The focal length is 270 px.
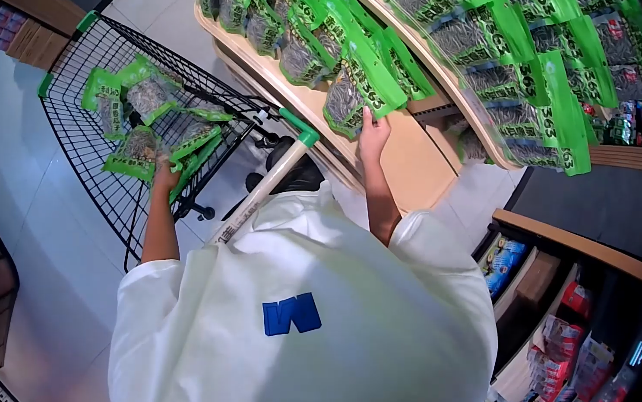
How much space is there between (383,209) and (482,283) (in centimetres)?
27.6

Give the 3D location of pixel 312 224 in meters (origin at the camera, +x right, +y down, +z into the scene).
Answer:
(-0.013, 0.035, 0.396)

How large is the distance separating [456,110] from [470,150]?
22.5cm

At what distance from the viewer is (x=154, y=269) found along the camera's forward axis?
1.033 ft

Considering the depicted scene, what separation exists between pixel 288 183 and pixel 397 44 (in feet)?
1.35

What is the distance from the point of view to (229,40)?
62.6 cm

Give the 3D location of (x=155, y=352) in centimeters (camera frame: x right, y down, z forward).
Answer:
(-14.2, 14.3, 17.8)

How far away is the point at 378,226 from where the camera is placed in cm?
49.8

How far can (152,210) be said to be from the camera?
1.486 ft

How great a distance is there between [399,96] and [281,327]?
0.44m

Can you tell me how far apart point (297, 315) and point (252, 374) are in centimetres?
7.5

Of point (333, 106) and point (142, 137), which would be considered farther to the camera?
point (142, 137)

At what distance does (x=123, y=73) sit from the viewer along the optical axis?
0.68 meters

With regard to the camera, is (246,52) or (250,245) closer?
(250,245)

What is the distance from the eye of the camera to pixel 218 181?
128.3cm

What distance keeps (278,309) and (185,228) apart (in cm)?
115.1

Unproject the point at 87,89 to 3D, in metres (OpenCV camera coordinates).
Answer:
(-0.872, -0.425, 0.650)

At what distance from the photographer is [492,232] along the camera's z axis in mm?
1704

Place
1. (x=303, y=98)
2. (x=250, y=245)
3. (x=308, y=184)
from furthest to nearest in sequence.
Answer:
1. (x=303, y=98)
2. (x=308, y=184)
3. (x=250, y=245)

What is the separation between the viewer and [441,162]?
76.4cm

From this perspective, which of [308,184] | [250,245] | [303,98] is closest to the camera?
[250,245]

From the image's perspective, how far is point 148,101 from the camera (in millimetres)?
721
